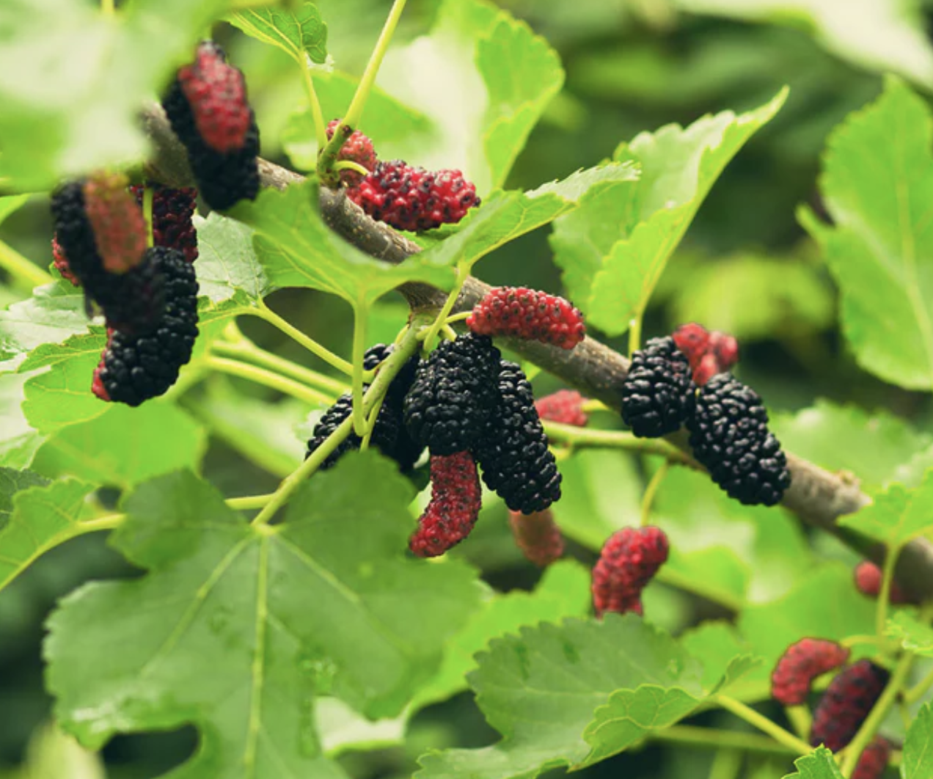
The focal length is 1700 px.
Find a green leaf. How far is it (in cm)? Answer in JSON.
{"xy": [648, 215], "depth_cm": 34.3}
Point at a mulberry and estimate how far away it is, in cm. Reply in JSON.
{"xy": [215, 127], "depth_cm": 24.4}
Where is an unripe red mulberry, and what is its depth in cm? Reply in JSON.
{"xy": [414, 196], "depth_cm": 27.3}
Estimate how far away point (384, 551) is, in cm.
25.3
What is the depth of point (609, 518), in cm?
45.2
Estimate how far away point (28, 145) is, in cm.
21.2
